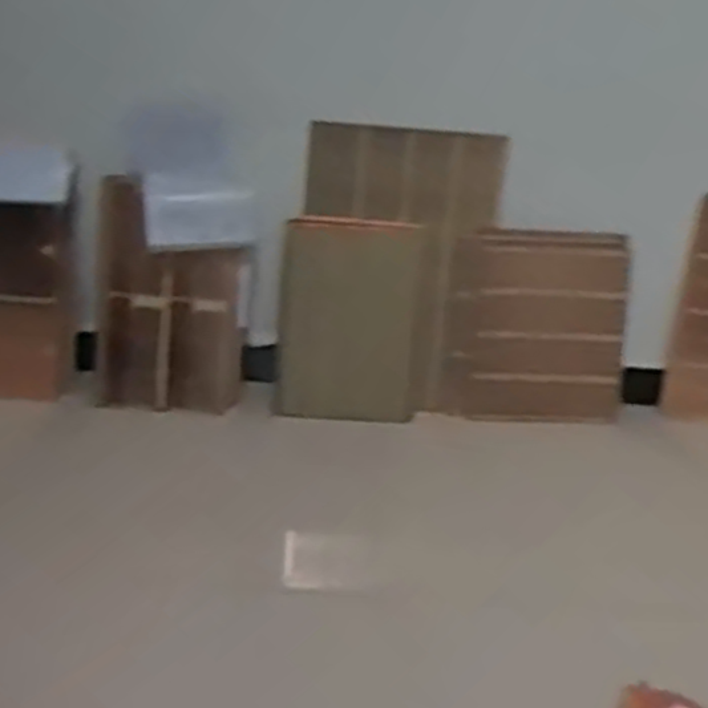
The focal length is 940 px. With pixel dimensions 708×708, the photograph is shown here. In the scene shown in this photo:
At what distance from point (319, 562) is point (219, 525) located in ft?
0.77

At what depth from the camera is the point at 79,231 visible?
1603 millimetres

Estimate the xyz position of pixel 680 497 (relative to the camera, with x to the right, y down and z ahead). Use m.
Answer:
(0.661, 0.290, 1.919)

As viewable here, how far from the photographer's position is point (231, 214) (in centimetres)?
170.7

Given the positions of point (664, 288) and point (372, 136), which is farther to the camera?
point (664, 288)

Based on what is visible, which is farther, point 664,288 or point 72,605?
point 72,605

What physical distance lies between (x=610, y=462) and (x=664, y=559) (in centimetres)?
21.5

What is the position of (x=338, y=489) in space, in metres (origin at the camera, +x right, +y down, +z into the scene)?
(-0.033, 0.281, 1.972)

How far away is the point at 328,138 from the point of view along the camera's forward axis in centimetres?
164.1

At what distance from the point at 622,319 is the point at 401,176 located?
545mm

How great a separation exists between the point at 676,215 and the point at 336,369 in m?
0.74

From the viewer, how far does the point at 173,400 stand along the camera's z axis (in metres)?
1.82

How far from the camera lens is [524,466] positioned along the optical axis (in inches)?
77.06

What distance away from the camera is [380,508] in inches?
78.15

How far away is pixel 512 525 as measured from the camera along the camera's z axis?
1.97 meters

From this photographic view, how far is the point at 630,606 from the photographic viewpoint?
190.5cm

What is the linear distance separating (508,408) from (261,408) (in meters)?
0.50

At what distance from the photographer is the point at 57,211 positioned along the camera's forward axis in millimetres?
1592

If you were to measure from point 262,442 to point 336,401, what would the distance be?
0.559ft

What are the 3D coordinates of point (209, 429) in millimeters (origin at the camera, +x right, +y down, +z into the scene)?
(-286, 149, 1869)

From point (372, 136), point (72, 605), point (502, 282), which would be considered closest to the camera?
point (372, 136)

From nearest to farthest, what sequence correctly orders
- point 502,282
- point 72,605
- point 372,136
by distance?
point 372,136 → point 502,282 → point 72,605
